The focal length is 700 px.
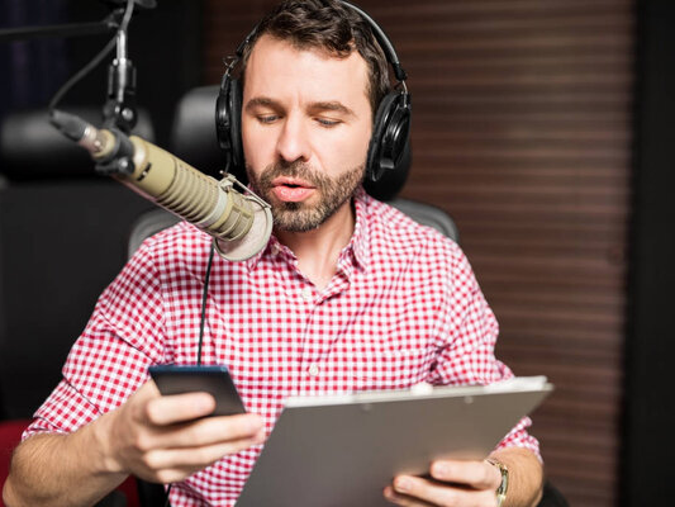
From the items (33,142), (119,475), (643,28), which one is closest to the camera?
(119,475)

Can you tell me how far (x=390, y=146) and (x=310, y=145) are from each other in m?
0.13

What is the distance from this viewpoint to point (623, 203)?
6.97 feet

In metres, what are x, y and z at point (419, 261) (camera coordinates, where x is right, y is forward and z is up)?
(0.14, 1.19, -0.01)

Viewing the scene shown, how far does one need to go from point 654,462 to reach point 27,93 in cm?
222

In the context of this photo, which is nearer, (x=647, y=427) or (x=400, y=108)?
(x=400, y=108)

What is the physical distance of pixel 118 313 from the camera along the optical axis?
3.39ft

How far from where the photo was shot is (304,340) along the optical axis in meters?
1.08

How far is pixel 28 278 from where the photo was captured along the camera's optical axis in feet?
5.60

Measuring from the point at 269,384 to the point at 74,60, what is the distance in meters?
1.79

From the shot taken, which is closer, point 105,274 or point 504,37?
point 105,274

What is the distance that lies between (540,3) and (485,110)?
1.17 ft

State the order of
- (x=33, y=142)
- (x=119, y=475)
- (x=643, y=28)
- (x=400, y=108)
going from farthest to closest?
(x=643, y=28) > (x=33, y=142) > (x=400, y=108) > (x=119, y=475)

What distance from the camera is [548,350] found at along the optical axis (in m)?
2.25

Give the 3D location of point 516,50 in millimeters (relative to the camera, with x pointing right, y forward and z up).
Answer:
(559, 2182, 637)

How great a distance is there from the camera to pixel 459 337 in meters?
1.17

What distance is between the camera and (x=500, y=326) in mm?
2295

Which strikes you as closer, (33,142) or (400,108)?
(400,108)

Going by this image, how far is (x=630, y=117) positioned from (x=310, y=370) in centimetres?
149

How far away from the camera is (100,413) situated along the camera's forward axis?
0.98m

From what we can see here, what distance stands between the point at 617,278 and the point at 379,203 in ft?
3.90

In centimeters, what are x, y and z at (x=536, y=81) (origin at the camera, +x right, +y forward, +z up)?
(62, 217, 53)

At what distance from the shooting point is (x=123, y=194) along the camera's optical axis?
69.6 inches
